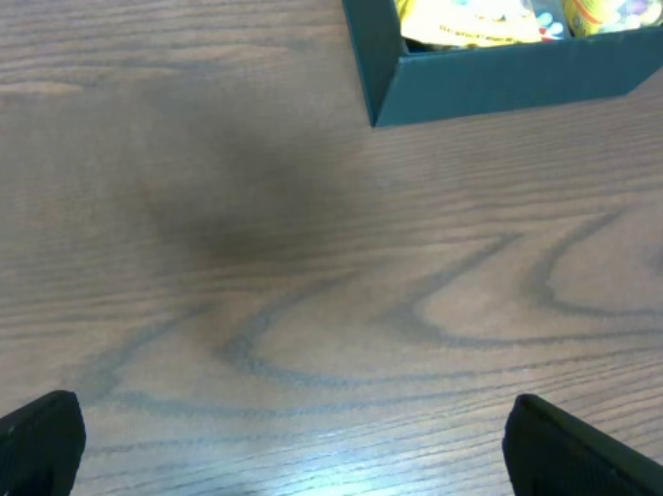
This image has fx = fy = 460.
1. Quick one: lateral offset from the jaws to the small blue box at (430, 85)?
right 0.089 metres
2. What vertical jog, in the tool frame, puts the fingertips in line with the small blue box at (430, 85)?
up 0.041 metres
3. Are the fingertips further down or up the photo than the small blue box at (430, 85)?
down
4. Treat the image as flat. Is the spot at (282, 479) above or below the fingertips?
below
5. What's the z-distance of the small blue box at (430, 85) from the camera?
approximately 0.292 metres
